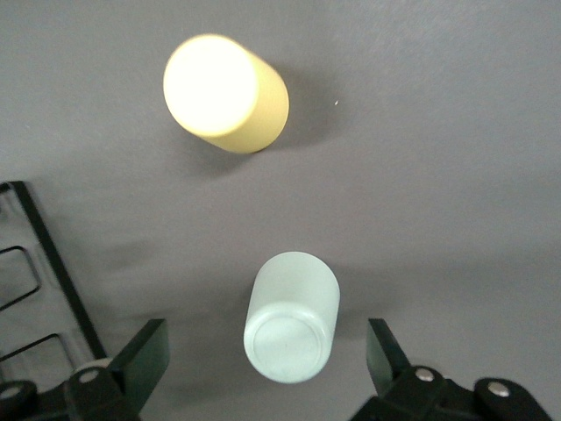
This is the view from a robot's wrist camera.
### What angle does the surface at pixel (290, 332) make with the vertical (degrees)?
88 degrees

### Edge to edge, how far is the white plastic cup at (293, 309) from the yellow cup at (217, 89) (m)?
0.085 metres

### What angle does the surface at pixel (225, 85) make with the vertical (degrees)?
89 degrees

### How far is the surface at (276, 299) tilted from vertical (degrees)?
6 degrees

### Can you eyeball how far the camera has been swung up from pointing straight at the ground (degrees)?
11 degrees

